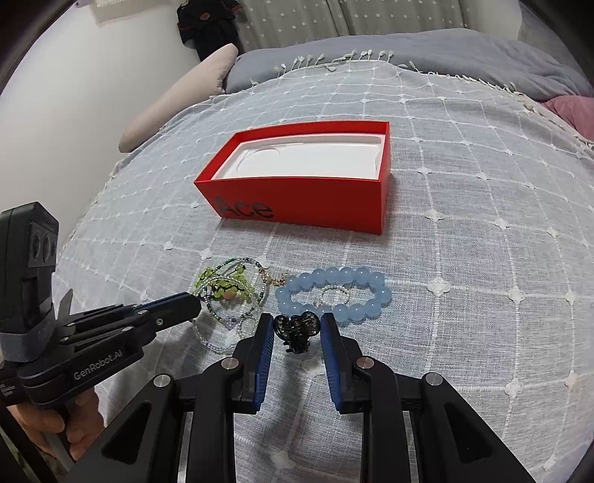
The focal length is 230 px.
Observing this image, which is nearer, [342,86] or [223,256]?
[223,256]

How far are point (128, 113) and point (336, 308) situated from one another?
1.89 m

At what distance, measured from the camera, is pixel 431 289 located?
14.0cm

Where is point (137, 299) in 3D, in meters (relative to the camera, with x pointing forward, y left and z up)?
(0.226, 0.195, -0.046)

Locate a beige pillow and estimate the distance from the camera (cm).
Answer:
(178, 104), 64.0 cm

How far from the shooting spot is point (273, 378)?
14.3 cm

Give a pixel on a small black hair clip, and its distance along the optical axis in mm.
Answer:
(299,328), 119 mm

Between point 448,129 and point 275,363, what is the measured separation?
1.152 feet

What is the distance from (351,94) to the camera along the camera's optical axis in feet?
1.19

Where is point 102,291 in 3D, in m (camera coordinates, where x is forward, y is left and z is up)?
(0.268, 0.318, -0.048)

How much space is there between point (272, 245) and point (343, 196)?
3.19 inches

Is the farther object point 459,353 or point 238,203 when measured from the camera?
point 238,203

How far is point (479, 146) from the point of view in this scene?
0.653ft

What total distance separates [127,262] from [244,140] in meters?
0.24

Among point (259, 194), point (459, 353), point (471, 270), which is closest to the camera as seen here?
point (459, 353)

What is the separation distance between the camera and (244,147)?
0.796 ft

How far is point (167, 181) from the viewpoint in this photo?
37.4cm

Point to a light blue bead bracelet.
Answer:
(334,293)

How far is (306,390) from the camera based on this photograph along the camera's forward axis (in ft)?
0.43

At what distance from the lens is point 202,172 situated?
0.693ft
